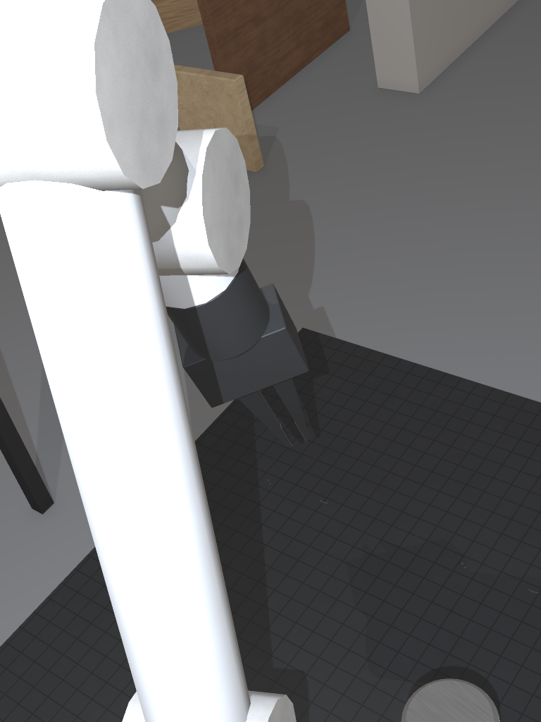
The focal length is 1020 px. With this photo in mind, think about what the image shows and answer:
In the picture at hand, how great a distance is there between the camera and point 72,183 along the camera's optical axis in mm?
494

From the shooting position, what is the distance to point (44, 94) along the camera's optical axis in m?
0.457

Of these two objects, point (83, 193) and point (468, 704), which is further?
point (468, 704)

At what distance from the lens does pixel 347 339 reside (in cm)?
234.5

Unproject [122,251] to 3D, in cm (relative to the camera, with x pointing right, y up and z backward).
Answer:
(-7.5, 5.6, -52.1)

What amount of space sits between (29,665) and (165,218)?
0.580 metres

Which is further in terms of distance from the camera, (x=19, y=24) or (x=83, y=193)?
(x=83, y=193)

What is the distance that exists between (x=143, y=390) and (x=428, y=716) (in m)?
0.388

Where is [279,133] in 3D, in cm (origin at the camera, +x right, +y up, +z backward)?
(2.7, 69.5, -313.4)

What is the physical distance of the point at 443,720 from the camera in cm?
77.5

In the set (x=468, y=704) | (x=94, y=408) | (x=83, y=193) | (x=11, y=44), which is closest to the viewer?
(x=11, y=44)

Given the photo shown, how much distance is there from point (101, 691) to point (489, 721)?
39.5cm

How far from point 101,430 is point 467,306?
187.7 centimetres

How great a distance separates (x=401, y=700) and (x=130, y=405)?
19.46 inches

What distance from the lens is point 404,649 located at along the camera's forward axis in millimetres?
952

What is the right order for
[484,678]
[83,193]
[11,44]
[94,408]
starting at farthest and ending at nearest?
1. [484,678]
2. [94,408]
3. [83,193]
4. [11,44]

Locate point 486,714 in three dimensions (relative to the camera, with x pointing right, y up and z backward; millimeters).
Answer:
(163, -266, -772)

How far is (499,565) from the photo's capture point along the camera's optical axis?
100.0 centimetres

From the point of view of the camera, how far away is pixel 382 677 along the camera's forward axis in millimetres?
935

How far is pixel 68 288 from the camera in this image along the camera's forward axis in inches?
20.43

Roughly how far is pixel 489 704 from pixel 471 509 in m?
0.304

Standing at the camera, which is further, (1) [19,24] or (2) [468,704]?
(2) [468,704]

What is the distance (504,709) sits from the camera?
889 millimetres
